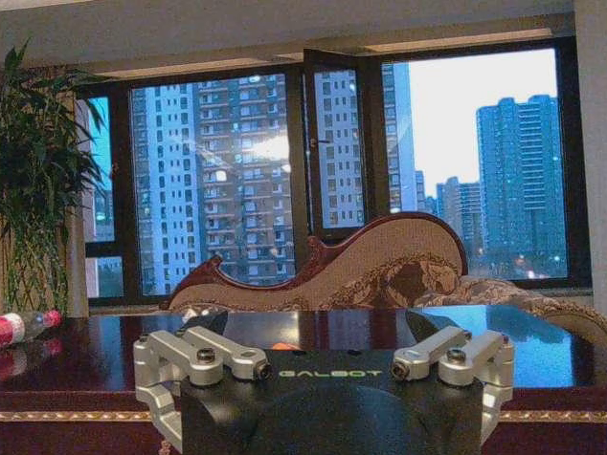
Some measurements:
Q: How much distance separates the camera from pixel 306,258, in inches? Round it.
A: About 108 inches.
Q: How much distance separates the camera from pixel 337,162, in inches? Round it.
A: About 107 inches.
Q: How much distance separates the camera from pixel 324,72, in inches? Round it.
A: About 104 inches.
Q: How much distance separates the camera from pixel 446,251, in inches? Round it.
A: About 75 inches.
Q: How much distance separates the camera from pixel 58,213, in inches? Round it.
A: About 81 inches.
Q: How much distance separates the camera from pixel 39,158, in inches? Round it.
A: About 71 inches.
